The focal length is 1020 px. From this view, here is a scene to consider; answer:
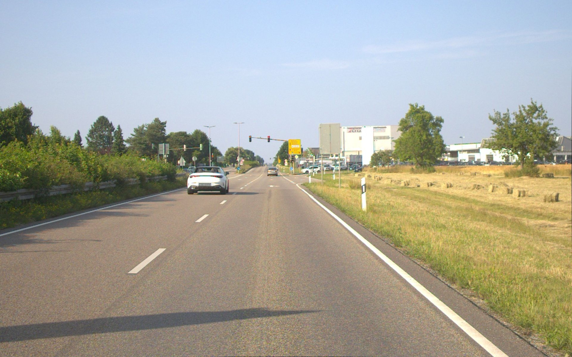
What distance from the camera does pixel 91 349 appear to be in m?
8.18

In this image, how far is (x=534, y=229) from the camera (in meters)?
27.2

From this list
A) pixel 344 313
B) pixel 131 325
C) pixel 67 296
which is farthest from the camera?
pixel 67 296

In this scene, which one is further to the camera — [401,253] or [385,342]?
[401,253]

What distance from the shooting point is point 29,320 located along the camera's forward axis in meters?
9.69

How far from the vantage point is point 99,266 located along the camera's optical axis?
14.7 meters

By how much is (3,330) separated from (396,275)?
5.97 meters

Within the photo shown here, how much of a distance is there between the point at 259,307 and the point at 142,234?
10.6 meters

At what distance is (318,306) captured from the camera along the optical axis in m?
10.7

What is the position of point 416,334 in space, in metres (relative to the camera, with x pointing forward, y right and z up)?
(9.11, 1.18, -1.42)

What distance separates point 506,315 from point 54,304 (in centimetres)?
471

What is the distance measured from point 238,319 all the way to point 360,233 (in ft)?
39.1

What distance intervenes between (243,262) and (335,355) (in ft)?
23.9

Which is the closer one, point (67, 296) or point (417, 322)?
point (417, 322)

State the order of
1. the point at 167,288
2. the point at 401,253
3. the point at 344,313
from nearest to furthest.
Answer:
the point at 344,313, the point at 167,288, the point at 401,253

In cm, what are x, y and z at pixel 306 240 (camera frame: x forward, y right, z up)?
(1970, 44, -125)

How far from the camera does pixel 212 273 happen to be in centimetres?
1391

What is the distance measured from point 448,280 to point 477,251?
142 inches

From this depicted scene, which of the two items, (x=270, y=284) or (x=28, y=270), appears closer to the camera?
(x=270, y=284)

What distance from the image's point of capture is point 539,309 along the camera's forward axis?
10094 millimetres

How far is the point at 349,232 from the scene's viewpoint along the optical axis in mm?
21913

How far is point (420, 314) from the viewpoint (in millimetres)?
10194

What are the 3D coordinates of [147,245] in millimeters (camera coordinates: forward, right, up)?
(18229, -2435, -1254)
